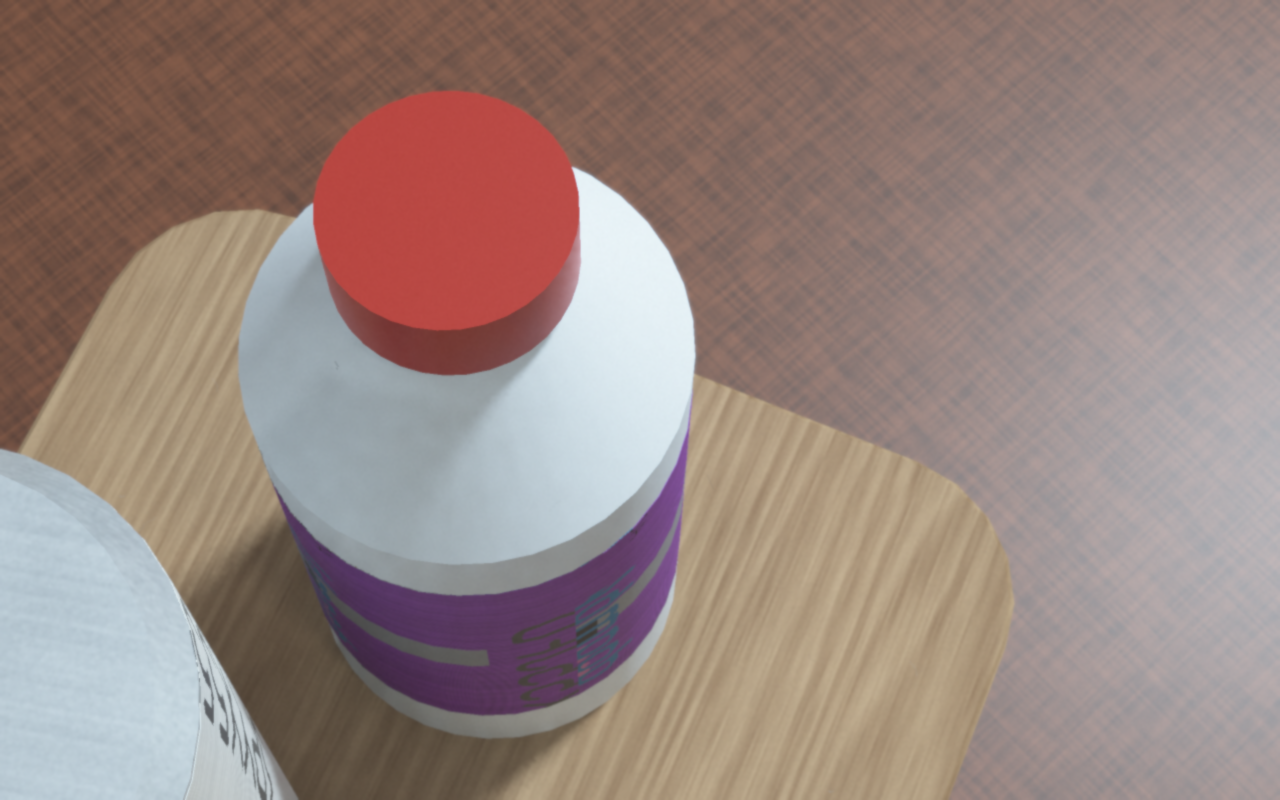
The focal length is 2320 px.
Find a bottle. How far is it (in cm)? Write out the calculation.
Location: (475, 415)
Opposite edges: (276, 493), (692, 328)
Apparent span = sqrt((692 - 276)^2 + (493 - 328)^2) = 448 px
Actual span ≈ 5.7 cm
Depth = focal length * actual span / apparent span = 2320 * 5.7 / 448 = 29.5 cm
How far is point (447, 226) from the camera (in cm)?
26.0
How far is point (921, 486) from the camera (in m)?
0.387
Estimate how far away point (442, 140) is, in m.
0.264
